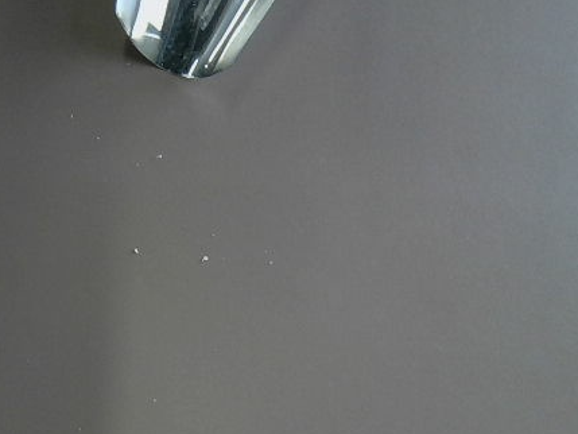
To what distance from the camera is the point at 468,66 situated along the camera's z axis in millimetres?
371

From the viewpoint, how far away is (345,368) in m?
0.36

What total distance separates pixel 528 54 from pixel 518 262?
119 millimetres

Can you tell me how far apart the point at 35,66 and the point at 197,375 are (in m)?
0.20

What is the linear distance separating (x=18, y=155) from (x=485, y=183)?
0.27 metres

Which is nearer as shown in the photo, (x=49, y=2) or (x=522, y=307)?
(x=49, y=2)

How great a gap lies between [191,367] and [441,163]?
18.7 cm

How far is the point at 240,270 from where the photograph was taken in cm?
35.9

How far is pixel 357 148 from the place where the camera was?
365 millimetres

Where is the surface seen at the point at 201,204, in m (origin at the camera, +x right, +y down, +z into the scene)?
(-0.050, -0.007, 0.357)

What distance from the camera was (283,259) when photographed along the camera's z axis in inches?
14.23

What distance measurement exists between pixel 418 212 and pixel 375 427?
130 mm

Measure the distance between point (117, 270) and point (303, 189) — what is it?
11.7cm

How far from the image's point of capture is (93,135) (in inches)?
13.83

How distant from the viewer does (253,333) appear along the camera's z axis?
14.17 inches

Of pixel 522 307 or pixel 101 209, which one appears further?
pixel 522 307

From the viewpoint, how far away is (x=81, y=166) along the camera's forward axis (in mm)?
351

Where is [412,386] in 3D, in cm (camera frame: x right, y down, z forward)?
(7.3, 10.0, 36.9)

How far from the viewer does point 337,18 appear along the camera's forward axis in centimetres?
36.4

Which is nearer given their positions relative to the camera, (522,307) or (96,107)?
(96,107)

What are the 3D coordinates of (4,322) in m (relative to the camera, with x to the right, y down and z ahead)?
(-0.164, 0.061, 0.347)
